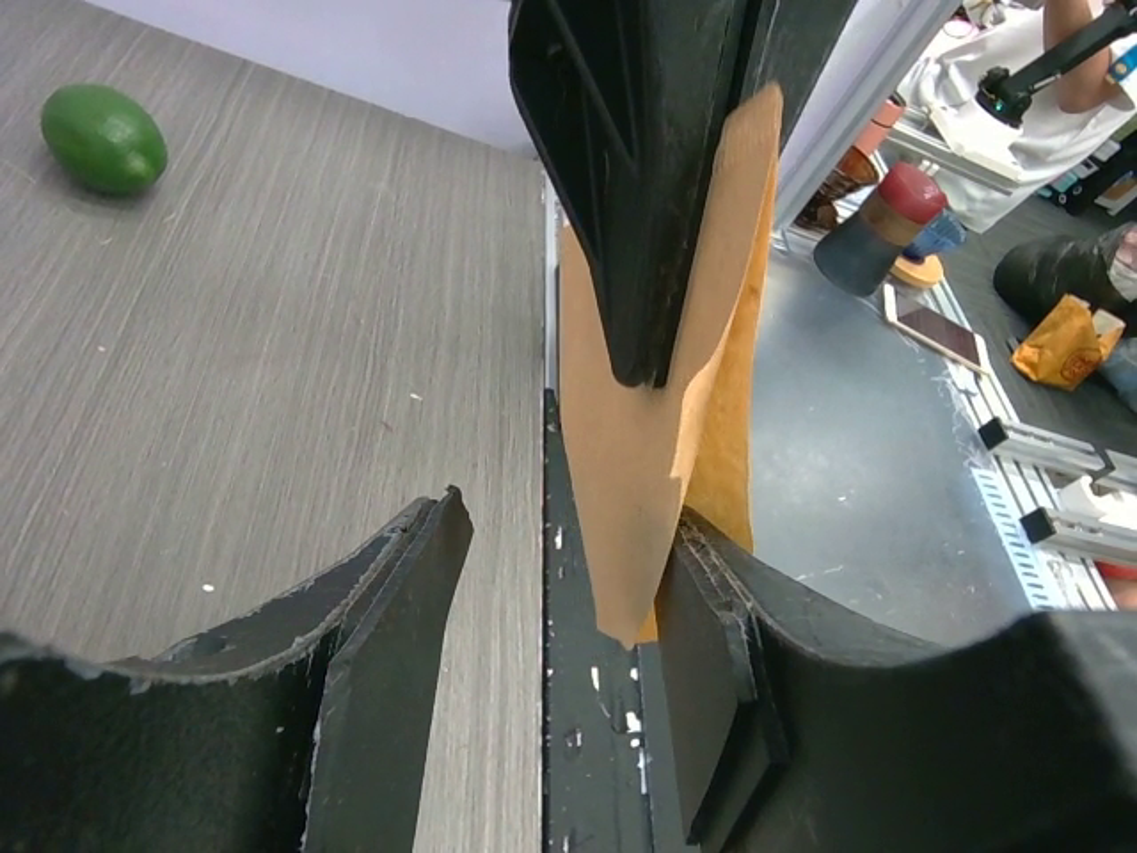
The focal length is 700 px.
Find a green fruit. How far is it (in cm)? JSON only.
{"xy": [109, 143], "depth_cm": 45.8}
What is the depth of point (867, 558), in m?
0.578
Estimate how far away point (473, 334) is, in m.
0.555
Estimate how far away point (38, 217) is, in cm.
46.1
